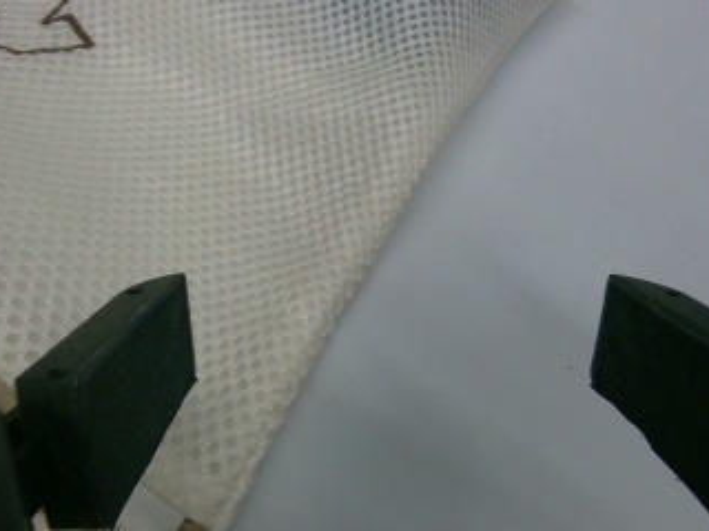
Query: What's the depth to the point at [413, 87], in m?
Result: The depth is 0.170 m.
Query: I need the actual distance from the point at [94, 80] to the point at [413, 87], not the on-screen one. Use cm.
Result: My estimate is 10.5 cm.
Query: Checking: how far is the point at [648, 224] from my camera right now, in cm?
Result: 18.3 cm, roughly.
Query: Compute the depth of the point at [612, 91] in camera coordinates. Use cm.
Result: Its depth is about 21.8 cm.
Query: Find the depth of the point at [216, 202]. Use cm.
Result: Around 14.2 cm.
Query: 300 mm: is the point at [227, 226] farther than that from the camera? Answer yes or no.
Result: No.
